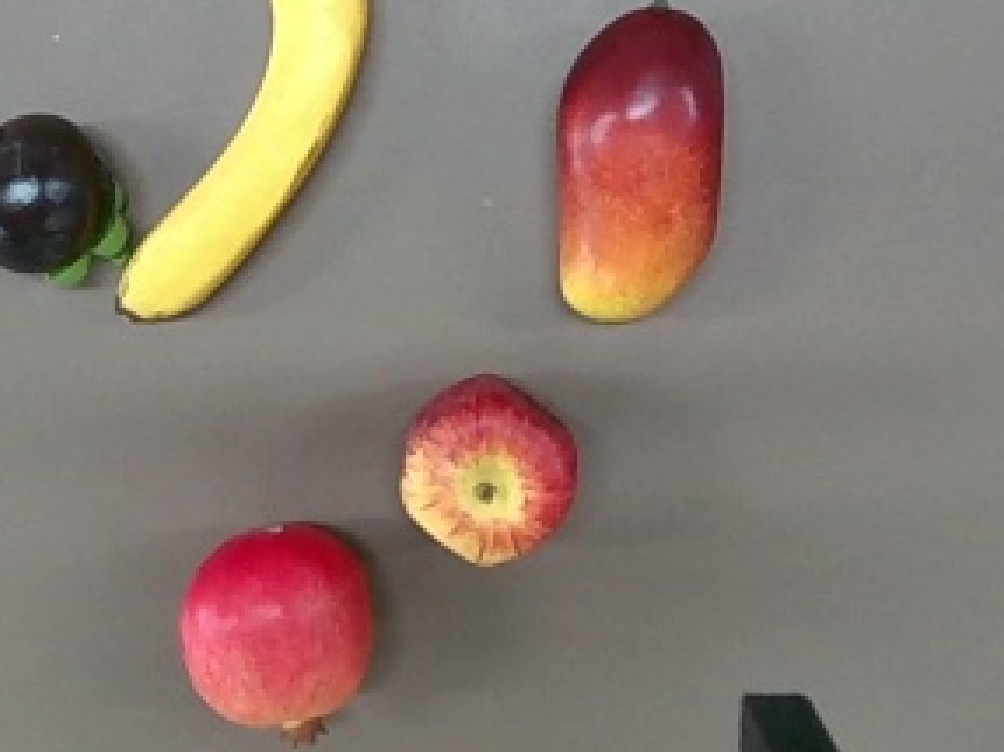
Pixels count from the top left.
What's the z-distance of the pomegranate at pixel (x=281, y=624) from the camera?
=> Approx. 0.516 meters.
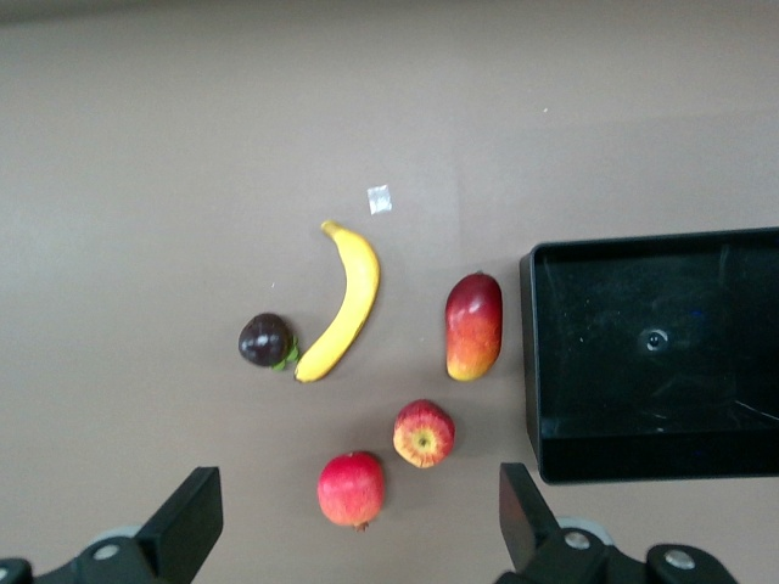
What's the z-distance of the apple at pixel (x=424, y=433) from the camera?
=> Approx. 0.511 meters.
